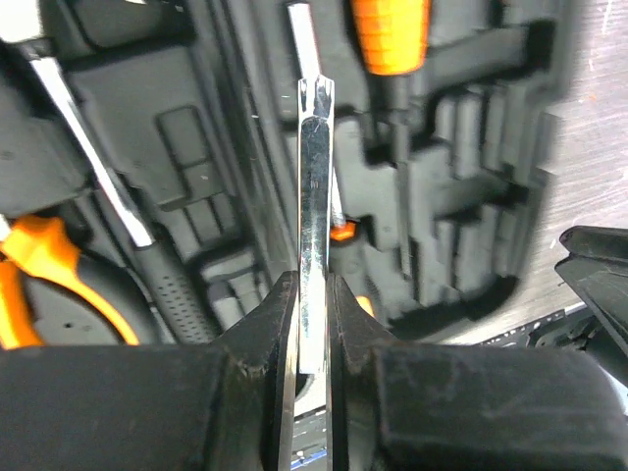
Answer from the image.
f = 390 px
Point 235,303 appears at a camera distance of 19 cm.
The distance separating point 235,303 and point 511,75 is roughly 18 cm.
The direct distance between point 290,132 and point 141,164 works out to 6 cm.
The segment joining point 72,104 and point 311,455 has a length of 33 cm.
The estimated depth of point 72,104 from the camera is 13 cm.
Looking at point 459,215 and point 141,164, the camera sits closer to point 141,164.
